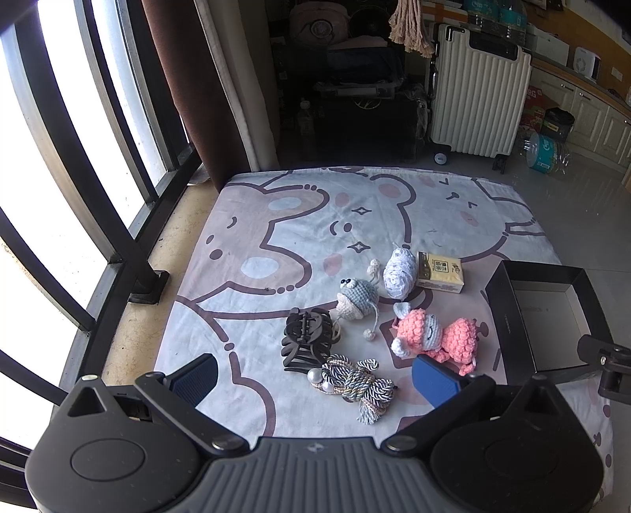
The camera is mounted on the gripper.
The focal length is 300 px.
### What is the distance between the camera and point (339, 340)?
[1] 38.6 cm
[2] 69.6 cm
1

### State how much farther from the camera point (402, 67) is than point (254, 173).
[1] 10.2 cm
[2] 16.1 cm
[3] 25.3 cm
2

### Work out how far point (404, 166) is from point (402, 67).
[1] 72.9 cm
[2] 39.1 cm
2

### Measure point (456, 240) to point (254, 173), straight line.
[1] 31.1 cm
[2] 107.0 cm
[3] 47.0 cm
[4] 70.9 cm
3

